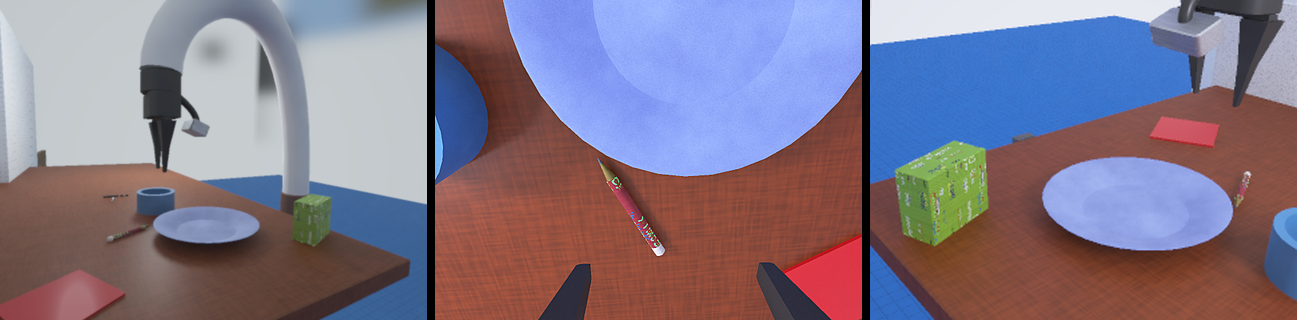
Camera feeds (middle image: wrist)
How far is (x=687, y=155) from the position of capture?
190mm

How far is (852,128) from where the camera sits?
0.20m

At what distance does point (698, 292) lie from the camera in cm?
26.1

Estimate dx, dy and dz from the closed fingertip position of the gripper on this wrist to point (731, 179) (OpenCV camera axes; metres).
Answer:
(0.056, -0.020, 0.128)

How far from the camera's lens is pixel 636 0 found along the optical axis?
0.17 metres

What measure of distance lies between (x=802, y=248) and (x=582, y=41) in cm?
24.0

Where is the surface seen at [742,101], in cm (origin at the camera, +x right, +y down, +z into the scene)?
(6.3, -3.9, 18.7)

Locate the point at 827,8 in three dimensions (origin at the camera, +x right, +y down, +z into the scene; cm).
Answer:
(10.4, -8.8, 16.3)

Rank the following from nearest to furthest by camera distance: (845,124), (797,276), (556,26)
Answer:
(556,26) < (845,124) < (797,276)

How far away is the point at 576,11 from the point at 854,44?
163 mm

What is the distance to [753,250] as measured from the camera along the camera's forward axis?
0.24m

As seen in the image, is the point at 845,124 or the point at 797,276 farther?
the point at 797,276

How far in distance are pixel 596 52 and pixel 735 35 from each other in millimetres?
86

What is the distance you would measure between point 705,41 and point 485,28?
13.6 cm

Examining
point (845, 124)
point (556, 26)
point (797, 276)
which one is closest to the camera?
point (556, 26)

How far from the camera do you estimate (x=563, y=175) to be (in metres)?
0.21

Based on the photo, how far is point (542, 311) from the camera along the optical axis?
0.874 feet

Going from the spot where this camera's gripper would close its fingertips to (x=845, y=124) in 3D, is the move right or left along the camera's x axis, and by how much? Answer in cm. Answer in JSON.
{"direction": "right", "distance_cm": 13.3}

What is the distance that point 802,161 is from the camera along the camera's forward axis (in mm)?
212

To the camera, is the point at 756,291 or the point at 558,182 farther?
the point at 756,291

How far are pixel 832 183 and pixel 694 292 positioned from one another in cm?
15.2

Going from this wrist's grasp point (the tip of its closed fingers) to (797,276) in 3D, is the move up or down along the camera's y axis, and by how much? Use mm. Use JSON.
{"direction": "down", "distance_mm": 70}

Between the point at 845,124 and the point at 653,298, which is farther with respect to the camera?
the point at 653,298

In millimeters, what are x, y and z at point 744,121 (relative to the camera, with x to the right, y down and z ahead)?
(64, -26, 187)

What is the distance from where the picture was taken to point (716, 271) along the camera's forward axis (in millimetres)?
251

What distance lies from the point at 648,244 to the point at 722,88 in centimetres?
13.9

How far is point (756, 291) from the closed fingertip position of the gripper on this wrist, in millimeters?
215
